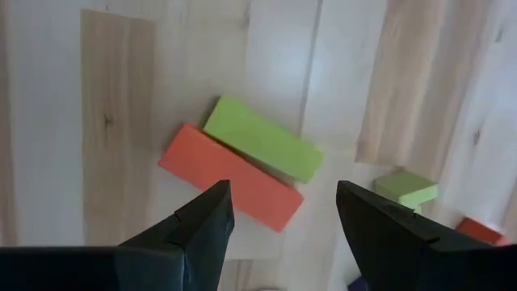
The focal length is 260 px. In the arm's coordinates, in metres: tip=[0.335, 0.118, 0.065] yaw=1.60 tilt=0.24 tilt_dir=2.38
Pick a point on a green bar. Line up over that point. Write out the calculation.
Green bar: at (262, 140)
Where the gripper would land: (265, 161)
Offset right in the image: about -0.002 m
Offset up in the image: about 0.013 m
Image right, in the arm's axes = (cos(yaw), sin(yaw)) = (cos(1.60), sin(1.60)) = (-0.029, 1.000)
Image up, in the arm's axes = (-sin(yaw), cos(yaw)) = (-1.000, -0.029)
Move = offset right * image right + offset up * image up = -0.002 * (-0.029, 1.000) + 0.013 * (-1.000, -0.029) = (-0.013, -0.002) m
Target = tip + move = (0.335, 0.118) + (-0.013, -0.002) = (0.322, 0.116) m
Length of the move = sqrt((-0.013)^2 + (-0.002)^2) = 0.013 m
Lined up before the move (within 0.02 m)? 0.013 < 0.02, so yes
